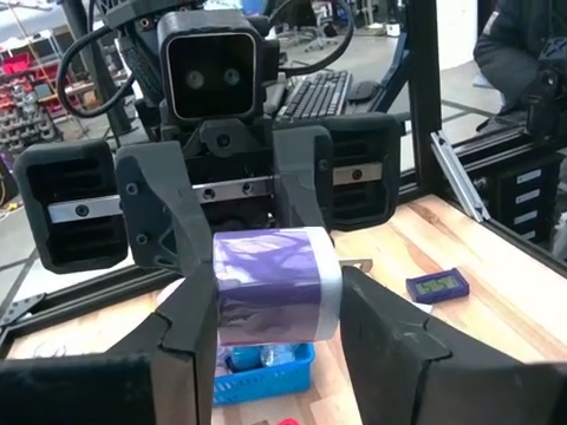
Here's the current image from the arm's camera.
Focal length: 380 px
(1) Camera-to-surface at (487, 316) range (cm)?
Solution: About 42.1 centimeters.
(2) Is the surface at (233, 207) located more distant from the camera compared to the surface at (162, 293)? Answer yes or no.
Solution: No.
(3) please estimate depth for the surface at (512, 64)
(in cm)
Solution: About 118.3 centimeters.
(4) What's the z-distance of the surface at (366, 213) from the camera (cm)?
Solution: About 22.0 centimeters.
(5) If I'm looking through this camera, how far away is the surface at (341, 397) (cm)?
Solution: About 37.6 centimeters.
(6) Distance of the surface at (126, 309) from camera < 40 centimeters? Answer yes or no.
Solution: No.
